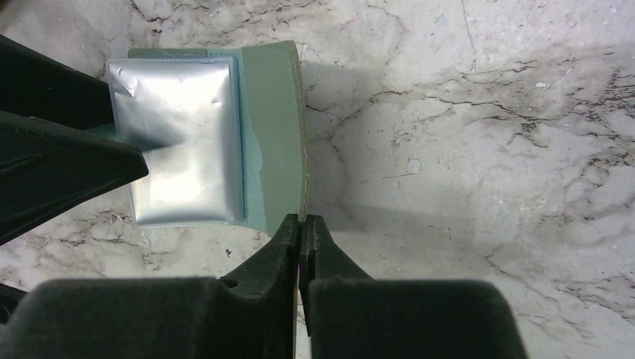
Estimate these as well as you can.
**Compute the depth of the surface at (335, 179) in camera coordinates. Report lengths in centimetres. Reply in plain English.**
Close to 17.9 cm.

**Find out if the surface at (329, 219) is farther than 10 cm from the camera
Write 1 for yes and 0 for no.**
1

**I'd like the distance from the camera to the surface at (241, 130). Report lengths in centimetres. Reply in plain English.**
Approximately 16.3 cm.

